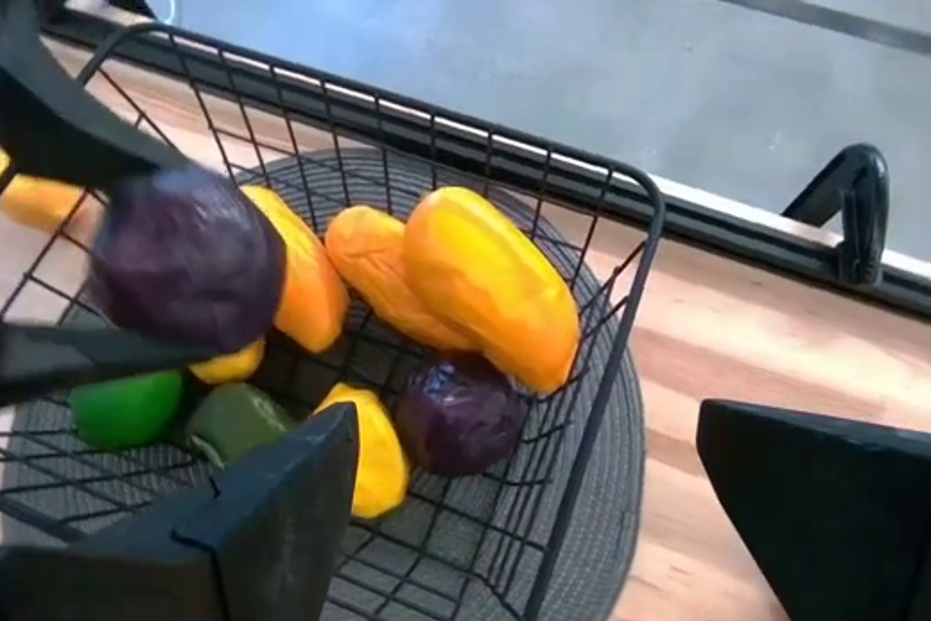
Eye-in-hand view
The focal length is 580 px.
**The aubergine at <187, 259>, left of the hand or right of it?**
Left

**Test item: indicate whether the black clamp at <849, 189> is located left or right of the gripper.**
Right

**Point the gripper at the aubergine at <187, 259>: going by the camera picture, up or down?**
Up

